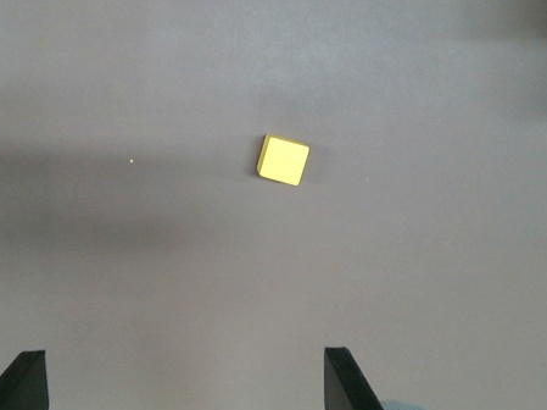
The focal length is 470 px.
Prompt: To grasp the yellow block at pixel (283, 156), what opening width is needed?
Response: 5.4 centimetres

